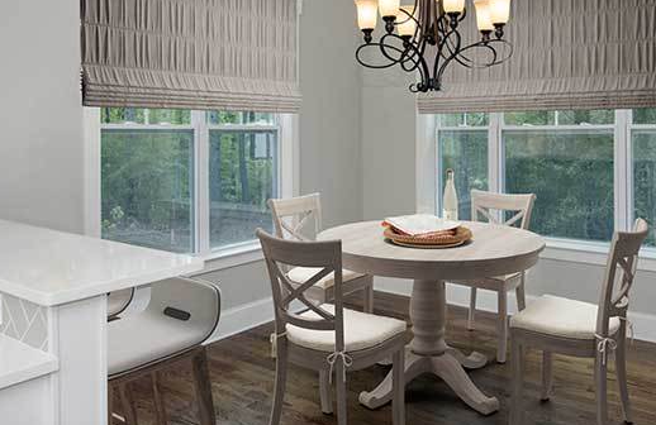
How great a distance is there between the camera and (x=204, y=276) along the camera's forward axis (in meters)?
4.09

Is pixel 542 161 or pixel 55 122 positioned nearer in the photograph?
pixel 55 122

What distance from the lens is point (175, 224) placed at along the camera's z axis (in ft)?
13.3

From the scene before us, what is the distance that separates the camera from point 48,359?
1.49m

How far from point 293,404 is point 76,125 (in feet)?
5.97

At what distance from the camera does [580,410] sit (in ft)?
9.94

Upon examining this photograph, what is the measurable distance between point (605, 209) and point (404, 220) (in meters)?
1.86

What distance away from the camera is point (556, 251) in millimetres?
4383

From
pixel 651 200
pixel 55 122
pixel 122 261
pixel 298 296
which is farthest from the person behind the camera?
pixel 651 200

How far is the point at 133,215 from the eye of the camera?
150 inches

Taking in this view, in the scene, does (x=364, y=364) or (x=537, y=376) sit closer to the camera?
(x=364, y=364)

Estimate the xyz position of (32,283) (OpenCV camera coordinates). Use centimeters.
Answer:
(-69, 17, 152)

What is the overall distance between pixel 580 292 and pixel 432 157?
1555 millimetres

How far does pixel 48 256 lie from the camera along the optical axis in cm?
186

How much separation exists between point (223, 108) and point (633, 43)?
8.67 feet

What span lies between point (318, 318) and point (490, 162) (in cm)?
228

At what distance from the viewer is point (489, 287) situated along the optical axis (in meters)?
3.66

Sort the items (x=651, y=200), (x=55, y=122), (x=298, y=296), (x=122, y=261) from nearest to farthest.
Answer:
(x=122, y=261) → (x=298, y=296) → (x=55, y=122) → (x=651, y=200)

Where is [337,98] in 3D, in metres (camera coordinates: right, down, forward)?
(0.08, -0.93, 5.09)

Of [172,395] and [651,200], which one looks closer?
[172,395]

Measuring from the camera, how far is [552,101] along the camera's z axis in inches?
167

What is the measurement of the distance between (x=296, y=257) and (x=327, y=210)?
2.69m

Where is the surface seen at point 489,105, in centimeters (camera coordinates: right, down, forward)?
(119, -79, 456)
